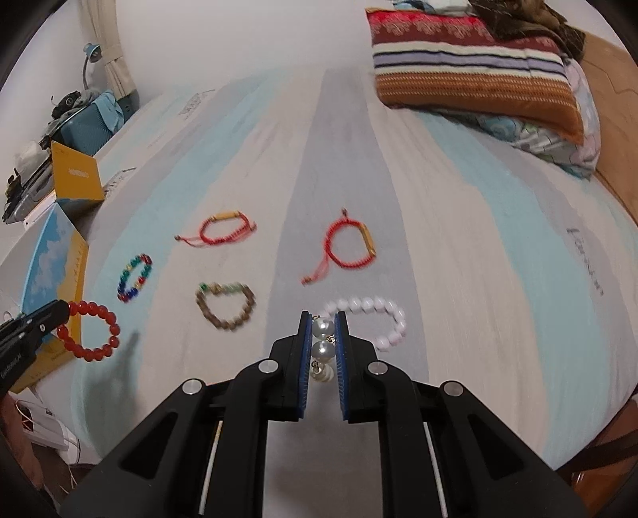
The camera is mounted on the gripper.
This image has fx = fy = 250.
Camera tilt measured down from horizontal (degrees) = 51
